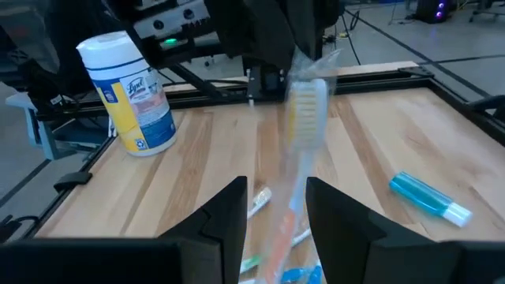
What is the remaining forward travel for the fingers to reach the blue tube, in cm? I'd say 18.1 centimeters.
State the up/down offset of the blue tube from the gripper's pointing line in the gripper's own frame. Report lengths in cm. Moving 12.4 centimeters down aligns it.
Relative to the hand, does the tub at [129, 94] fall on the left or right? Looks like left.
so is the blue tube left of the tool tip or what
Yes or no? no
